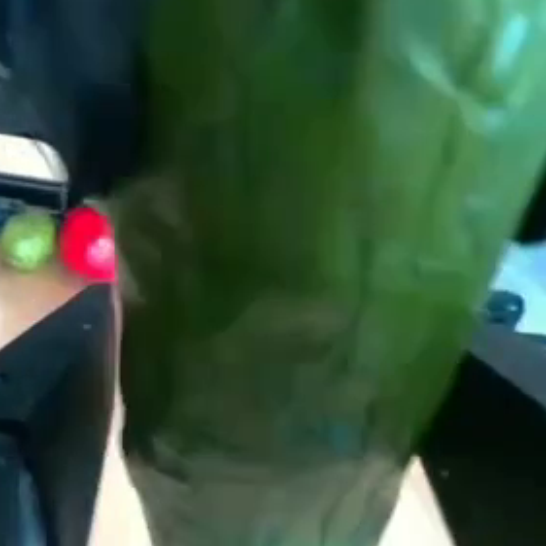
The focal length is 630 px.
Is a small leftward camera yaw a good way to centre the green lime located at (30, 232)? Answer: yes
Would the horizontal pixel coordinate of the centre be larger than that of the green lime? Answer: yes
